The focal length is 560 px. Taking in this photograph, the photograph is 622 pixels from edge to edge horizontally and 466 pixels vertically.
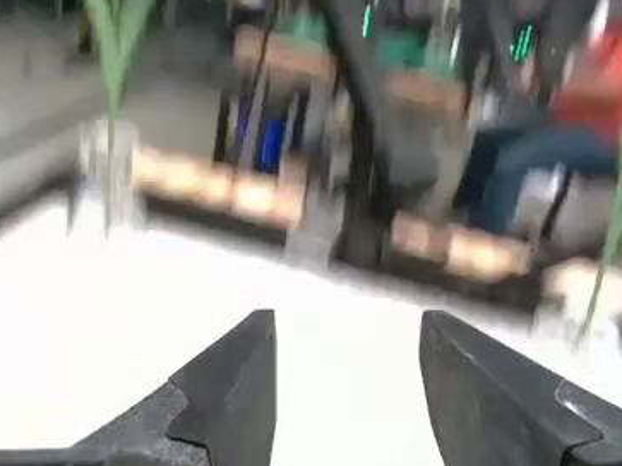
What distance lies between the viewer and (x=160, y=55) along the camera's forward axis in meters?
4.684

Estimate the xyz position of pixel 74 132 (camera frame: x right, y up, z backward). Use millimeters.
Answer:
(-1328, 562, -3080)

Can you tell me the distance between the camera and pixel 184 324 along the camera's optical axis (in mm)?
487

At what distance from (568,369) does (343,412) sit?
0.182 metres

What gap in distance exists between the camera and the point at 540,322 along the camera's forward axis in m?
0.470

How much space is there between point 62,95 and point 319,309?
3593 mm

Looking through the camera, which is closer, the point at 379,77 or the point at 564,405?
the point at 564,405

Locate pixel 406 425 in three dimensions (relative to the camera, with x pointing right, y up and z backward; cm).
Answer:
(7.5, -15.1, -43.3)

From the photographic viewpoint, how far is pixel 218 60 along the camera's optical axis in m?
4.615

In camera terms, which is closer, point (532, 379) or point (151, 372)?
point (532, 379)

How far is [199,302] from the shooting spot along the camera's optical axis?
0.520m

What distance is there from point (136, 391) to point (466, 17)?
37.2 centimetres

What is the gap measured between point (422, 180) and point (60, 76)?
13.011ft

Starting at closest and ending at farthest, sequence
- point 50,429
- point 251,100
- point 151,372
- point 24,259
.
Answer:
point 50,429
point 151,372
point 24,259
point 251,100

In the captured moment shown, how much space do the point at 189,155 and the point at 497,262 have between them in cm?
260.6

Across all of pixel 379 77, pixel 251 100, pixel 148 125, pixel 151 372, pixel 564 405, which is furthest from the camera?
pixel 148 125

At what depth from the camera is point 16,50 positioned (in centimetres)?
420.4

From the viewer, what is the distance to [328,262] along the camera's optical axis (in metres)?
0.629

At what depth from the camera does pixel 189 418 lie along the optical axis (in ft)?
0.208

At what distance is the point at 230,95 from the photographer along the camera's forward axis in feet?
8.535

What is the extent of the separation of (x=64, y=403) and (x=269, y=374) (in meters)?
0.354

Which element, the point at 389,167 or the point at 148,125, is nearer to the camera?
the point at 389,167

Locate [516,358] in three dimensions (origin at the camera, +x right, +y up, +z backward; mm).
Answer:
(30, -18, -82)
